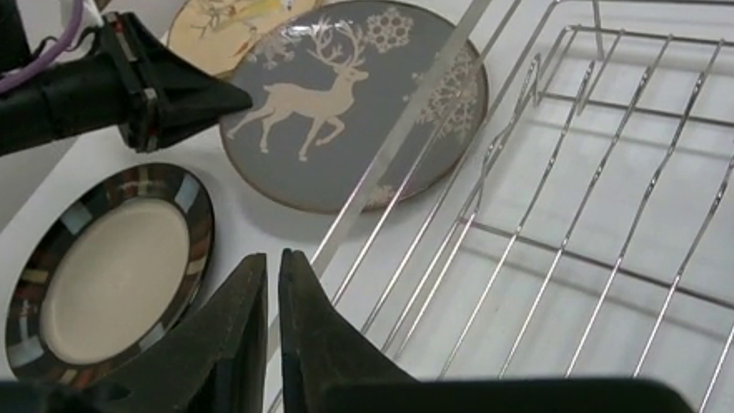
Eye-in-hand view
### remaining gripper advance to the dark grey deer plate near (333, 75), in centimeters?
Around 35.9 cm forward.

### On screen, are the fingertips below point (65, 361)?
No.

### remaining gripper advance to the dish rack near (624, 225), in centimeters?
Around 14.7 cm forward.

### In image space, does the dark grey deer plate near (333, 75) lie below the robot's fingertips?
No.

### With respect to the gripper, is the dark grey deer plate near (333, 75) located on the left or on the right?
Confirmed: right.

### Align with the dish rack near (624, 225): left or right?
Right, no doubt.

